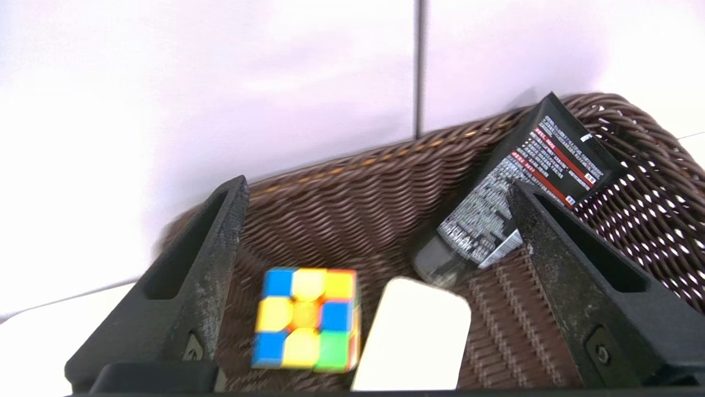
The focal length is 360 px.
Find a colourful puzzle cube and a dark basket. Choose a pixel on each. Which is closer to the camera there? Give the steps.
Colourful puzzle cube: pixel (307, 328), depth ≈ 21.0 cm
Dark basket: pixel (336, 214), depth ≈ 23.8 cm
Compare the depths: 21.0 < 23.8
Closer to the camera: colourful puzzle cube
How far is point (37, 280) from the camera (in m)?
0.28
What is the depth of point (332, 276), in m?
0.22
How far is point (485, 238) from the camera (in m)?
0.22
